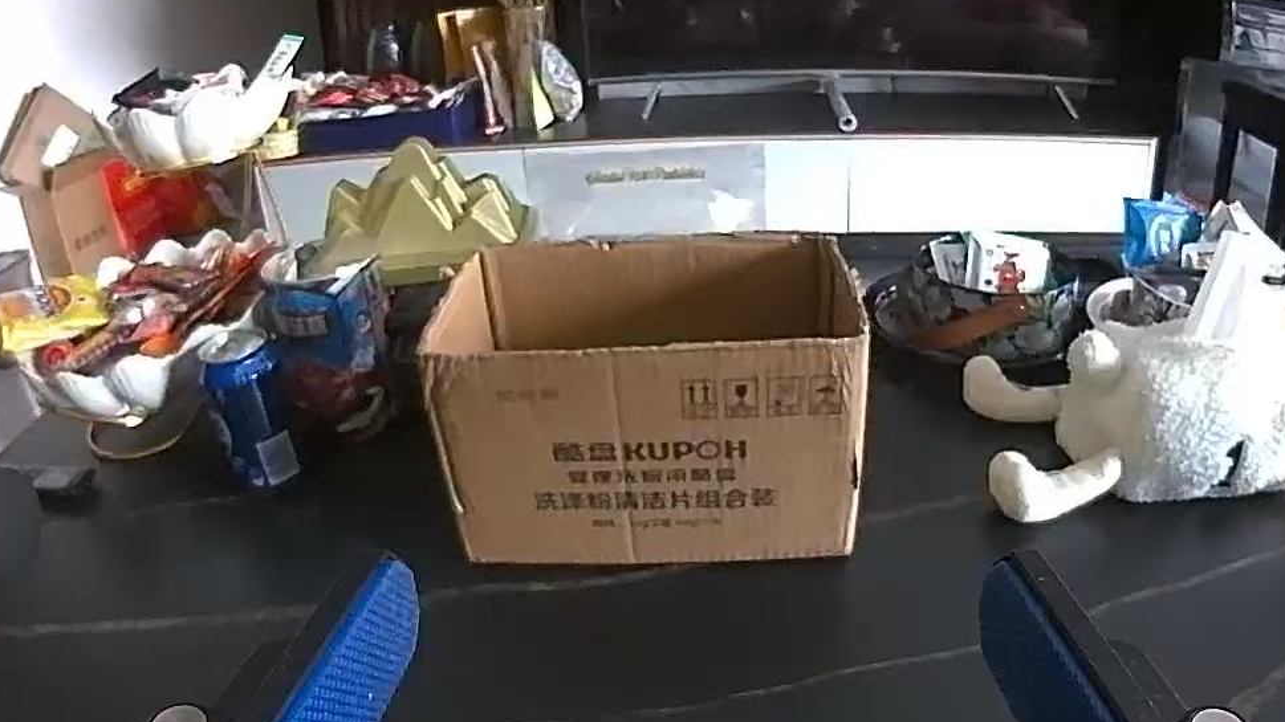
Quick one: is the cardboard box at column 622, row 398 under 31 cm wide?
Yes
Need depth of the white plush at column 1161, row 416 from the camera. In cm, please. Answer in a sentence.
Along the camera's viewing axis, the white plush at column 1161, row 416 is 45.9 cm out.
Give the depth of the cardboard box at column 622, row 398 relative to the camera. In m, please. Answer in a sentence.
The camera sees the cardboard box at column 622, row 398 at a depth of 0.420 m.
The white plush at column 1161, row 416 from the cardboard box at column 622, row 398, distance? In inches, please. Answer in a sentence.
Between the white plush at column 1161, row 416 and the cardboard box at column 622, row 398, the distance is 13.2 in.
